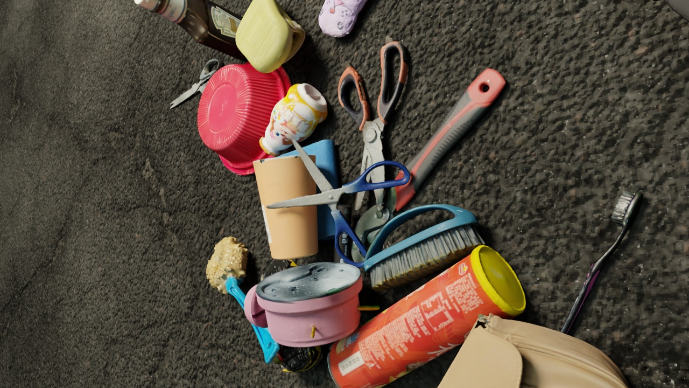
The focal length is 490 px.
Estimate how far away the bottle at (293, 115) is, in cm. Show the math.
Edge pixels: (318, 90), (264, 152)
Physical size across the view ≈ 11.3 cm
Size in the image = √((318 - 264)² + (152 - 90)²) = 82 px
Distance from the camera = focal length × physical size / size in the image = 490 × 11.3 / 82 = 67.5 cm
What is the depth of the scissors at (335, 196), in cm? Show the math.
Edge pixels: (268, 204), (364, 257)
Physical size across the view ≈ 12.7 cm
Size in the image = √((364 - 268)² + (257 - 204)²) = 110 px
Distance from the camera = focal length × physical size / size in the image = 490 × 12.7 / 110 = 56.6 cm
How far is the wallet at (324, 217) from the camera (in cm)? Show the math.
Edge pixels: (290, 150), (332, 237)
Physical size across the view ≈ 13.1 cm
Size in the image = √((332 - 290)² + (237 - 150)²) = 97 px
Distance from the camera = focal length × physical size / size in the image = 490 × 13.1 / 97 = 66.2 cm
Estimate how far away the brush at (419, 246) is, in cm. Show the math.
Edge pixels: (363, 269), (476, 218)
Physical size across the view ≈ 13.3 cm
Size in the image = √((476 - 363)² + (269 - 218)²) = 124 px
Distance from the camera = focal length × physical size / size in the image = 490 × 13.3 / 124 = 52.6 cm
